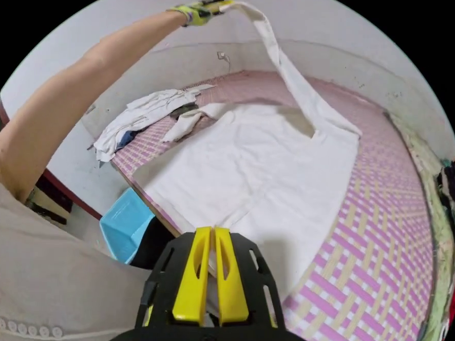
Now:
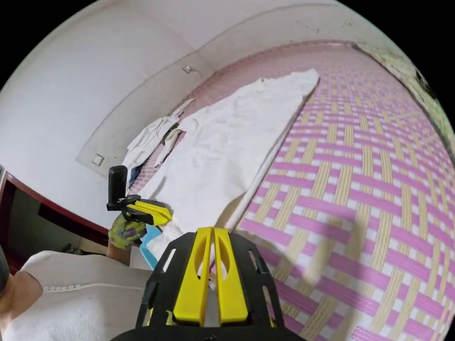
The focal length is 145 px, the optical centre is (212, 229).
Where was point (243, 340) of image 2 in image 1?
on the gripper
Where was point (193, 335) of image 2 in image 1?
on the gripper
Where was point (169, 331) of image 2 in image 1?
on the gripper
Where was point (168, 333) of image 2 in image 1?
on the gripper
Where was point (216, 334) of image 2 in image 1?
on the gripper
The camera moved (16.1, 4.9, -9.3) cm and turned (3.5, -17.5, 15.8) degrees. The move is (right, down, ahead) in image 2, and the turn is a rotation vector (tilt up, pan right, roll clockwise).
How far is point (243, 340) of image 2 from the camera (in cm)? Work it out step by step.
Same point in image 1: it moves with the camera, so can't triangulate
Estimated depth ≈ 4.4 cm
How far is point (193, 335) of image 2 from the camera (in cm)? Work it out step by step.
Same point in image 1: it moves with the camera, so can't triangulate
Estimated depth ≈ 4.6 cm
